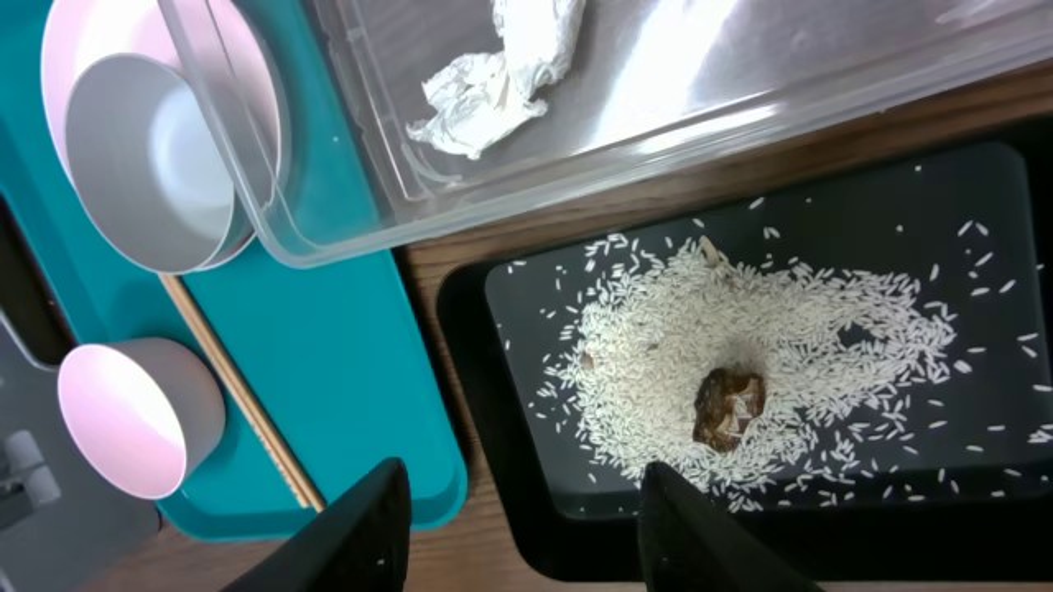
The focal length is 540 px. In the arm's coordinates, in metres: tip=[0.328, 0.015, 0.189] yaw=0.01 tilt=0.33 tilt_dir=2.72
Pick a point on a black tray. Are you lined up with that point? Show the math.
Black tray: at (956, 540)
Where the gripper would land: (637, 258)
Offset right in the picture: about 0.157 m
Offset up in the picture: about -0.121 m
Picture right, in the arm's axes = (cos(yaw), sin(yaw)) = (cos(0.01), sin(0.01)) = (1.000, 0.010)
Picture up, in the arm's axes = (-sin(yaw), cos(yaw)) = (-0.010, 1.000)
Move = offset right * picture right + offset up * picture up = 0.157 * (1.000, 0.010) + (-0.121) * (-0.010, 1.000) = (0.158, -0.119) m
Target = tip + move = (0.328, 0.015) + (0.158, -0.119) = (0.486, -0.104) m
Distance to move = sqrt(0.158^2 + (-0.119)^2) = 0.198 m
Lined up (within 0.02 m)? 0.198 >= 0.02, so no
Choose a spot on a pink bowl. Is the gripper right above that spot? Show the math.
Pink bowl: at (140, 400)
Where the gripper would land: (637, 258)
Offset right in the picture: about -0.358 m
Offset up in the picture: about -0.132 m
Picture right, in the arm's axes = (cos(yaw), sin(yaw)) = (cos(0.01), sin(0.01)) = (1.000, 0.010)
Picture up, in the arm's axes = (-sin(yaw), cos(yaw)) = (-0.010, 1.000)
Move = offset right * picture right + offset up * picture up = -0.358 * (1.000, 0.010) + (-0.132) * (-0.010, 1.000) = (-0.357, -0.136) m
Target = tip + move = (0.328, 0.015) + (-0.357, -0.136) = (-0.029, -0.121) m
Distance to move = sqrt((-0.357)^2 + (-0.136)^2) = 0.382 m
Lined up (within 0.02 m)? 0.382 >= 0.02, so no
